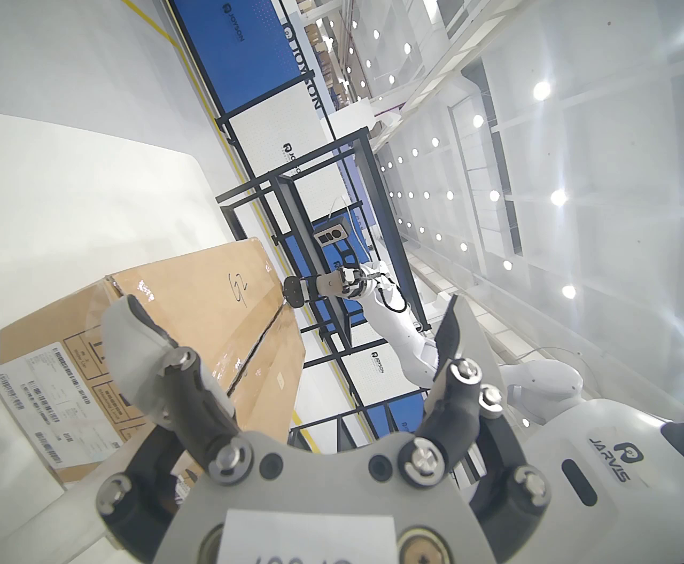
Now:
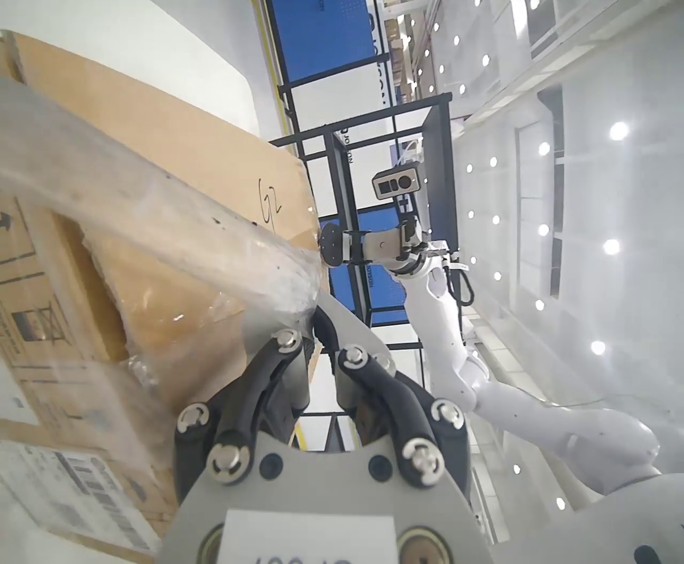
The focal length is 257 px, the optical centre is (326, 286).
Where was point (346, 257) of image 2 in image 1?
[306, 298]
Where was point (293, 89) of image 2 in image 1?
[230, 119]
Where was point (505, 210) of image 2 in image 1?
[456, 185]
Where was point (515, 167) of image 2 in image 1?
[456, 143]
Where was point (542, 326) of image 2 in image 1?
[514, 284]
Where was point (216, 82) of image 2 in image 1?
[168, 175]
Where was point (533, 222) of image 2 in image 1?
[483, 191]
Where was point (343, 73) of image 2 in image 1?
[276, 94]
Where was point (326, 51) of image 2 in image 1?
[255, 75]
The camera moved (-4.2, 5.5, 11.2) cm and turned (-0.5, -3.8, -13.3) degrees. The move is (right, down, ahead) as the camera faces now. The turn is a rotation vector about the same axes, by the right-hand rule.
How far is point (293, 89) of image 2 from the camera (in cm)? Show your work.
Match in image 1: (230, 119)
Lens distortion: too large to triangulate
Estimated depth ~ 258.9 cm
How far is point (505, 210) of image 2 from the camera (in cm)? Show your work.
Match in image 1: (456, 185)
Lens distortion: small
Without the rotation = (456, 185) rotated by (0.5, 3.8, 13.3) degrees = (500, 214)
Shift in x = 500 - 505 = -5 px, too small to triangulate
Estimated depth ~ 467.9 cm
